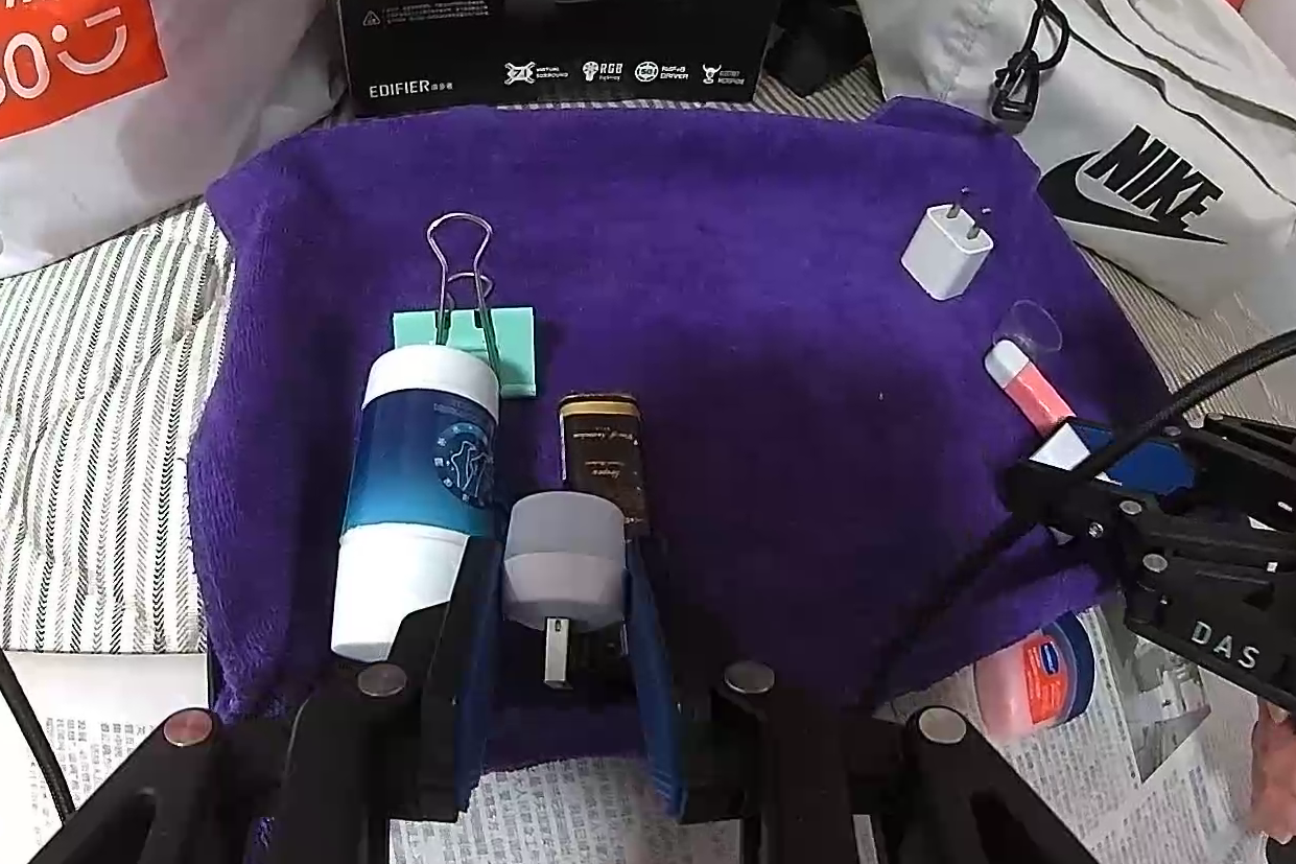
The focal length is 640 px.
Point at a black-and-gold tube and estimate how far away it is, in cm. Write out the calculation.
Location: (601, 447)
Endpoints: (564, 469), (642, 464)
Size in the image = sqrt((642 - 564)^2 + (469 - 464)^2) = 78 px
Actual size ≈ 2.1 cm
Depth = focal length * actual size / size in the image = 640 * 2.1 / 78 = 17.2 cm
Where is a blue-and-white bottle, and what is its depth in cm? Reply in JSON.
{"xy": [421, 484], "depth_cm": 13.7}
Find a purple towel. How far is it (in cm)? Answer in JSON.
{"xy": [729, 296], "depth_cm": 22.1}
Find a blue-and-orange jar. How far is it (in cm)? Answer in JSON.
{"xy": [1042, 677], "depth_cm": 13.1}
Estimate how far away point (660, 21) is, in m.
0.266
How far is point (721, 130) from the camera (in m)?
0.235
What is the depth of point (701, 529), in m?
0.172
